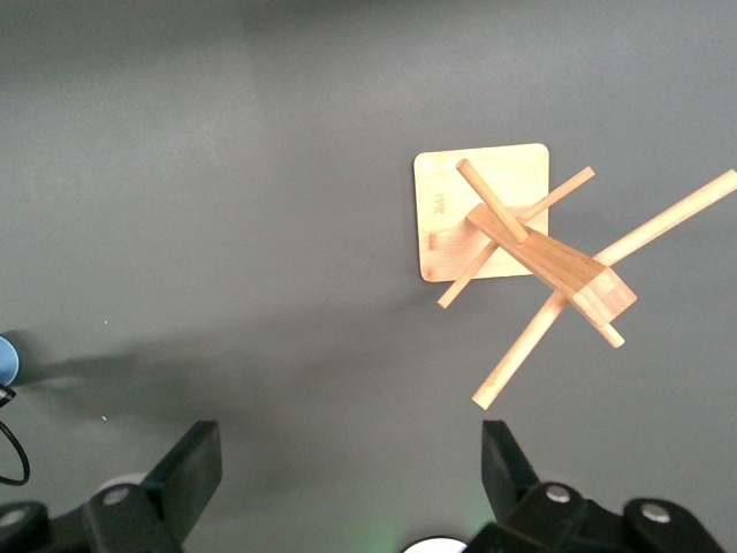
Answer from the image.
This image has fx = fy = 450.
- Camera distance of the spot at pixel [372, 222]? Use a full sentence.
- The spot at pixel [372, 222] sits 0.57 m from the camera.
- How far apart, point to point, are the spot at pixel [674, 141] and the spot at pixel [458, 341]? Use a full sentence.
- The Euclidean distance from the spot at pixel [674, 141] to the spot at pixel [458, 341] measures 0.36 m.
- i need the depth for the spot at pixel [352, 44]
Use a full sentence.
- Measured from the camera, the spot at pixel [352, 44] is 0.52 m away.
- Depth estimate for the spot at pixel [674, 141], please. Use a full sentence.
- The z-distance from the camera to the spot at pixel [674, 141] is 0.54 m.
- Under 0.4 m from the camera, the spot at pixel [690, 121]? Reply YES or NO.
- NO
- Could you check if the spot at pixel [458, 341] is closer to the camera than 0.3 m? Reply YES or NO.
- NO
- How far back from the lens is the spot at pixel [623, 360]? Use a full sentence.
- The spot at pixel [623, 360] appears at a camera distance of 0.60 m.
